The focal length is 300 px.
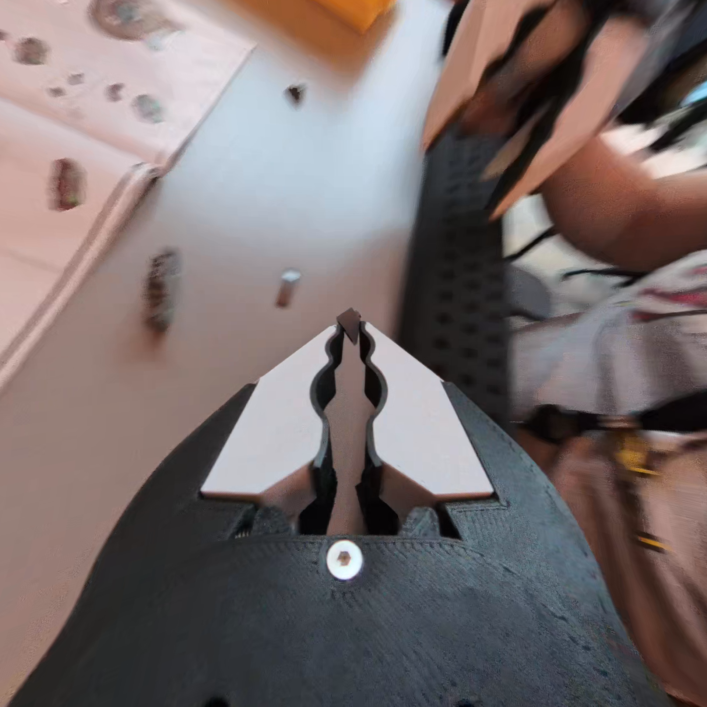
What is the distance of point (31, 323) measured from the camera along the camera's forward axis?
151mm

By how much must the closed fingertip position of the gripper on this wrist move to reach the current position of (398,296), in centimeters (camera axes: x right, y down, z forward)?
(3.8, -3.3, 9.1)

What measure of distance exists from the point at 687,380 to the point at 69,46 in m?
0.490

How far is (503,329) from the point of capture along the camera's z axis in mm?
244

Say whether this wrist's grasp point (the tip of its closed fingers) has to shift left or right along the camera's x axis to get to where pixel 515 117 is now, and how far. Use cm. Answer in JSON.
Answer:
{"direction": "right", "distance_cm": 10.6}

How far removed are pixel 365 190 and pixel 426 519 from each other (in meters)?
0.282

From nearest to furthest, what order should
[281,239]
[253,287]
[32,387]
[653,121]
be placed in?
[32,387], [253,287], [281,239], [653,121]

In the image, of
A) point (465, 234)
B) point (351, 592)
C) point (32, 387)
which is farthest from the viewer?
point (465, 234)

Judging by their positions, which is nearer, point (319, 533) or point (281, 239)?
point (319, 533)

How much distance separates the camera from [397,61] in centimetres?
37.7

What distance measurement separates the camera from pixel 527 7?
122 mm

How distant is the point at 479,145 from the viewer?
331 millimetres

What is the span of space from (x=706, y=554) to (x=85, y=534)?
0.326 meters

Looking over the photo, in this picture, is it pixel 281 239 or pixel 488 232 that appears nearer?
pixel 281 239

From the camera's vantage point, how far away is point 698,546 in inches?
6.85

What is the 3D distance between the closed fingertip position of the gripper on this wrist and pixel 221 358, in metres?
0.085

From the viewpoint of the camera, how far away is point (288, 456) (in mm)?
72

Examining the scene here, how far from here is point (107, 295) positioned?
6.61 inches

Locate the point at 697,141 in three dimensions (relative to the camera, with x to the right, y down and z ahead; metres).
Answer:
(1.168, -0.718, 1.007)

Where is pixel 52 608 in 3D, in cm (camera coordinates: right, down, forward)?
(-12.2, 10.3, 12.0)

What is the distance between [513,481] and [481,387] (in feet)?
0.520

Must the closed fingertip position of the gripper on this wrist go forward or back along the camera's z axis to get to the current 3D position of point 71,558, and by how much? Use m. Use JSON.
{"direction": "back", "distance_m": 0.026}

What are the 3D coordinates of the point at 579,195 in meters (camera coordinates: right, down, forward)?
(0.230, -0.161, 0.303)

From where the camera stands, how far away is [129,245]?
0.596 feet

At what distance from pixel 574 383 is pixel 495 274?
11.5cm

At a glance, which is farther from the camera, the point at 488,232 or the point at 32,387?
the point at 488,232

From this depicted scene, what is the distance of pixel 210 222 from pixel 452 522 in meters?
0.227
